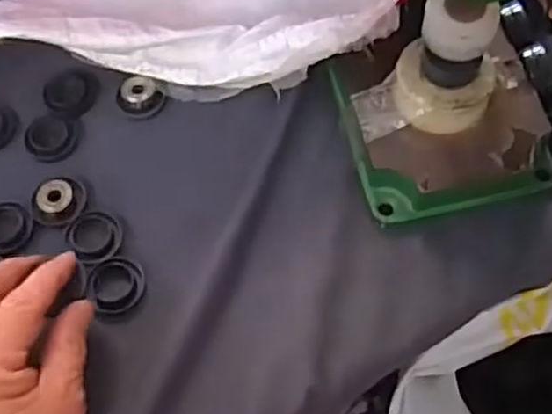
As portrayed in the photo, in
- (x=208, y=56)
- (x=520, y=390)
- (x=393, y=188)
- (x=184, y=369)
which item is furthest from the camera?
(x=520, y=390)

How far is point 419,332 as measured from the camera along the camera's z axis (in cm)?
39.5

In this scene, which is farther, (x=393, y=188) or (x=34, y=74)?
(x=34, y=74)

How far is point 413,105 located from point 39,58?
0.255 meters

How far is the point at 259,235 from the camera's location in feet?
1.351

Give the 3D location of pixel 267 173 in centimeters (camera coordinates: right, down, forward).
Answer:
(-0.5, -2.0, 42.9)

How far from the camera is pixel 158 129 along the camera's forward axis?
18.02 inches

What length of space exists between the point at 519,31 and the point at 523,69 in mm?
28

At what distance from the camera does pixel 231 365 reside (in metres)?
0.383

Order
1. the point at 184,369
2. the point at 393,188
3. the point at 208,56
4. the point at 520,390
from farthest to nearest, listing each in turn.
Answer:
the point at 520,390 → the point at 208,56 → the point at 393,188 → the point at 184,369

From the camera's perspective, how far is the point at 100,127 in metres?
0.461

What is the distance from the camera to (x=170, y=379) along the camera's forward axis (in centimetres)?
37.8

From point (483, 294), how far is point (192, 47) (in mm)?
242

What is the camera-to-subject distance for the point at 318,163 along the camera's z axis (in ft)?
1.425

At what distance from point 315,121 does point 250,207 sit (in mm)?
73

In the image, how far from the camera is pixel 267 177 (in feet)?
1.402

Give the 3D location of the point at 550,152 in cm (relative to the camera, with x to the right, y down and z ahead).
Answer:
(17.0, -3.4, 42.9)

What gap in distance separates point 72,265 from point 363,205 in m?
0.170

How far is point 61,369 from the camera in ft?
1.103

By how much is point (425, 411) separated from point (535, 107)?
207mm

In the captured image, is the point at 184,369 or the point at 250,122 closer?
the point at 184,369

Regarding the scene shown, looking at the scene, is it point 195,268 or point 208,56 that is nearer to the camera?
point 195,268

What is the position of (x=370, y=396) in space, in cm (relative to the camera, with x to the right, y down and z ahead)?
(6.2, 12.4, 45.5)
